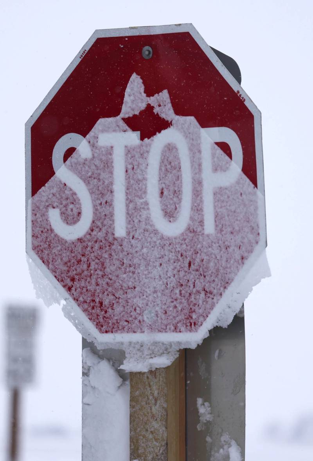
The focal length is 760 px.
How much length does the letter s have? Report lengths in cm. Answer in JSON.
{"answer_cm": 25}
